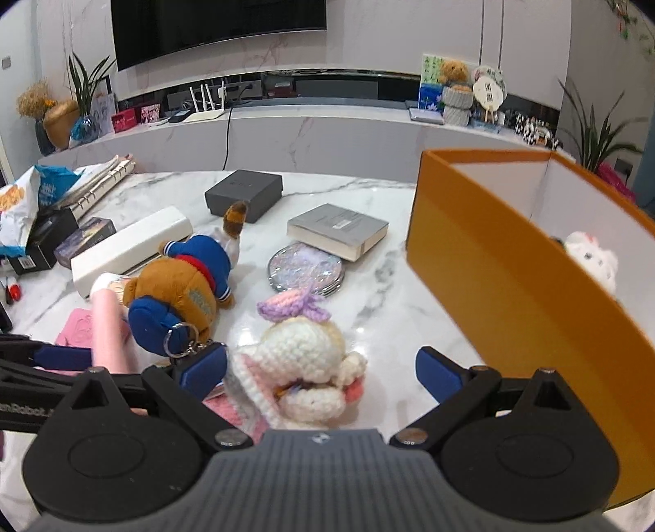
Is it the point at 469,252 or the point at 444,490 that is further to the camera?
the point at 469,252

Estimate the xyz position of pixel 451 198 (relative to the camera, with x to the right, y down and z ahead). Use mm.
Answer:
(95, -57, 207)

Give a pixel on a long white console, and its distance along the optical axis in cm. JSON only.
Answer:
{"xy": [327, 135], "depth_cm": 118.9}

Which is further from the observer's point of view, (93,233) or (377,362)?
(93,233)

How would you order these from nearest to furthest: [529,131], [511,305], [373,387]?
[511,305] < [373,387] < [529,131]

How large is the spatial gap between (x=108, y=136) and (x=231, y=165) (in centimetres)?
93.2

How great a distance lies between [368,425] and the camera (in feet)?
0.593

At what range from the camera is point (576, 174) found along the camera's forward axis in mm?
245

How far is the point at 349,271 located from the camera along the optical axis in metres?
0.291

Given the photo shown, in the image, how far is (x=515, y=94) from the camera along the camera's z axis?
1059mm

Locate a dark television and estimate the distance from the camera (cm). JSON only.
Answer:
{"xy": [216, 29], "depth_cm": 101.3}

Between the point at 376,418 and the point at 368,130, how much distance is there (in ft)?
3.891

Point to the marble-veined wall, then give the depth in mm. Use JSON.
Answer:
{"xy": [389, 37], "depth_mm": 1036}

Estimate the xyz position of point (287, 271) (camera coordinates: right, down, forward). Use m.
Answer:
(-0.031, -0.004, 0.275)

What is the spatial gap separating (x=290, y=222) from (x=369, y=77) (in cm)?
130.8

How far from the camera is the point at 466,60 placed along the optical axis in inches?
40.31

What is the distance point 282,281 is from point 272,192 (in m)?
0.154

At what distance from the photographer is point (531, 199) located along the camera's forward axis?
0.309 m

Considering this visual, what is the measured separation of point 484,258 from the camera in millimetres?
188

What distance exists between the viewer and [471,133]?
1050 millimetres
